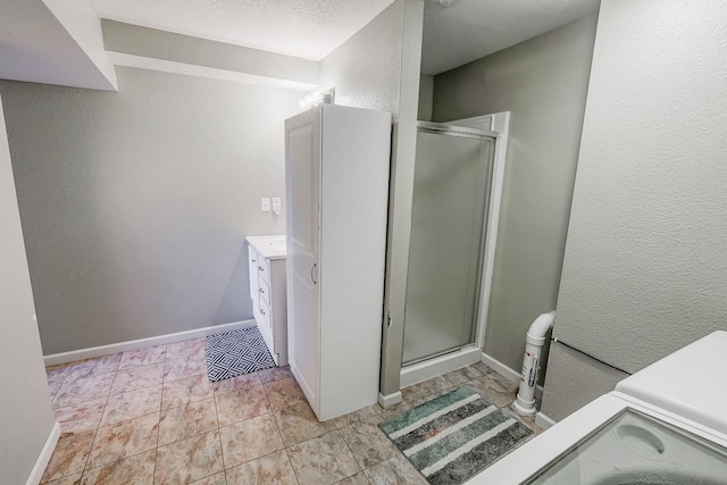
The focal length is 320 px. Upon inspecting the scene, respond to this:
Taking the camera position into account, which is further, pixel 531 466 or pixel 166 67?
pixel 166 67

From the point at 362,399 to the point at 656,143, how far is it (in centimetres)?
206

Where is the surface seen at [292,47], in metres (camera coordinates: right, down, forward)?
(-0.54, -1.49, 2.47)

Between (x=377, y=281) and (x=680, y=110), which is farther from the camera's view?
(x=377, y=281)

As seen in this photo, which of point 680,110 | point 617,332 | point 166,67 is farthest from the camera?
point 166,67

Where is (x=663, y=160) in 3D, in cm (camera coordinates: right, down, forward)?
(130, -35, 140)

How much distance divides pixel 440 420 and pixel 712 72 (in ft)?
6.99

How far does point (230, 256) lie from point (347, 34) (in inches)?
82.2

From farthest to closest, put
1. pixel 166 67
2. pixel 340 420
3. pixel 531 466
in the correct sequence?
pixel 166 67 → pixel 340 420 → pixel 531 466

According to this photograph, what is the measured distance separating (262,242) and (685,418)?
2693 mm

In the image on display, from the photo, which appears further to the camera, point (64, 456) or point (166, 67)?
point (166, 67)

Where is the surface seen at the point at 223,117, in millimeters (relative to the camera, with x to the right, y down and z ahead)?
(-1206, -1074, 2781)

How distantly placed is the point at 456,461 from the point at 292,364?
4.14 feet

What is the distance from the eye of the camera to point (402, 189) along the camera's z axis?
1.93m

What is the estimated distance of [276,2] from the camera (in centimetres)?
184

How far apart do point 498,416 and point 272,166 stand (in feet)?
8.86

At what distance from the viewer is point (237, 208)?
9.78 ft

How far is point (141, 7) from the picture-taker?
1.95m

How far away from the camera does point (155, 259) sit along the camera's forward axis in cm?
275

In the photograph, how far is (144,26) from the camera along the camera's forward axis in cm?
221

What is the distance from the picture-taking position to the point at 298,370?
2305 millimetres

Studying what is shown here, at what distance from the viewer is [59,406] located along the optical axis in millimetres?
2100

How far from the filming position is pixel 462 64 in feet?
8.75
